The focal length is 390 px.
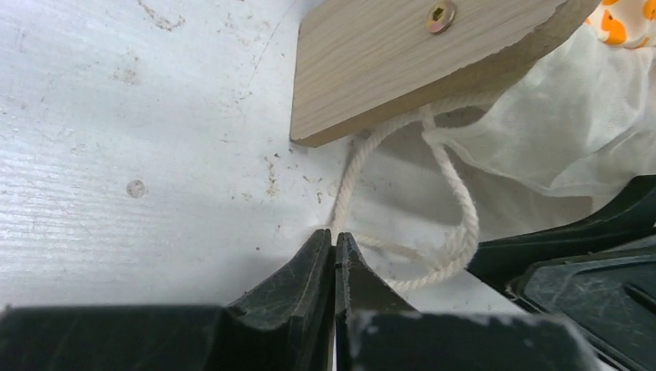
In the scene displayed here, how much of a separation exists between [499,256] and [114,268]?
16.5cm

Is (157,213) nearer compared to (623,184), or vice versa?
(157,213)

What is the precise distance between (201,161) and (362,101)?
0.076 metres

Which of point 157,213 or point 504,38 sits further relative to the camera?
point 157,213

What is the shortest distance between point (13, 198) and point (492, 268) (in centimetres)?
19.3

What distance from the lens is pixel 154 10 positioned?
0.176 m

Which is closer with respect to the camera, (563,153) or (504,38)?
(504,38)

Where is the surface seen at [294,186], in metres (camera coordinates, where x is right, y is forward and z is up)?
(-0.017, 0.205, -0.001)

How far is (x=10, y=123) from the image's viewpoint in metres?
0.138

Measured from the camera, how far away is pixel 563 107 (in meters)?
0.144

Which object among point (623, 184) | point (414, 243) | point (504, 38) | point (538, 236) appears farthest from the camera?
point (414, 243)

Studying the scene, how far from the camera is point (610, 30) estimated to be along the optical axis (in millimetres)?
155

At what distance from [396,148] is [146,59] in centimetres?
15.4

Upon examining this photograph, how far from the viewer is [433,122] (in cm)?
16.7

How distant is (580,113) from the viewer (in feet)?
0.484

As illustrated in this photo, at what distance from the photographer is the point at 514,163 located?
0.579 ft

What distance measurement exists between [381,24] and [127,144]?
11.4 cm

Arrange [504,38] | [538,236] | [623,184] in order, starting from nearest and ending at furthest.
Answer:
1. [504,38]
2. [538,236]
3. [623,184]

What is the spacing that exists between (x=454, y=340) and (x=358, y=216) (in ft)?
0.650

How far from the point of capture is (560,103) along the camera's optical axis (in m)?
0.143

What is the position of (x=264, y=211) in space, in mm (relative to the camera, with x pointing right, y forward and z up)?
(-30, 192, -13)

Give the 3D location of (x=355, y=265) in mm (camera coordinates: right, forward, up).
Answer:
(7, 103, -21)

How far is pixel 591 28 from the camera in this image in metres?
0.139
